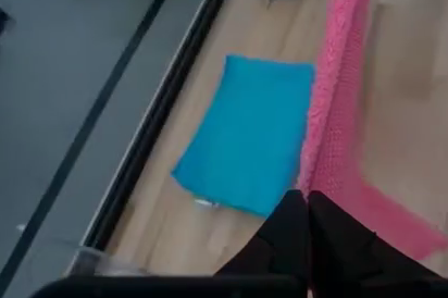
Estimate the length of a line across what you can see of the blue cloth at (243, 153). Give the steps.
True size ≈ 19.6 cm
Edge pixels: (220, 203), (286, 64)
Size in pixels = sqrt((286 - 220)^2 + (203 - 64)^2) = 154 px
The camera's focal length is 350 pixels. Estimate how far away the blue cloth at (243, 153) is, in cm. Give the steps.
Depth = focal length * true size / size in pixels = 350 * 19.6 / 154 = 44.5 cm
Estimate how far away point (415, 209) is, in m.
0.357
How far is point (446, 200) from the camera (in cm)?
35.2
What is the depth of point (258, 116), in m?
0.433
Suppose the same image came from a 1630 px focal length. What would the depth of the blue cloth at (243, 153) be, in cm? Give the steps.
Depth = focal length * true size / size in pixels = 1630 * 19.6 / 154 = 207.5 cm
